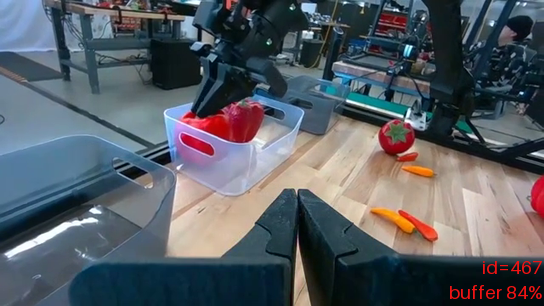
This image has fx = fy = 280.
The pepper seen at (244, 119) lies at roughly 17.4 in from the camera.
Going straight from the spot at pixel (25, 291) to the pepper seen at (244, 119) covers 12.5 in.
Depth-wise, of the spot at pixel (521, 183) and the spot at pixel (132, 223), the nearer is the spot at pixel (132, 223).
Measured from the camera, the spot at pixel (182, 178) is 14.7 in away.
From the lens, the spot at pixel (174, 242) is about 10.8 in away.
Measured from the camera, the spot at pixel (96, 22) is 129.3 in away.
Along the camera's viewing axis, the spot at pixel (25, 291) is 8.3 in out.
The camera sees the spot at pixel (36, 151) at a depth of 9.8 in.
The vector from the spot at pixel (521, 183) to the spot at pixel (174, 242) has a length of 25.0 in.
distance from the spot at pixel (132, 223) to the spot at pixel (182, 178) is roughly 3.8 in
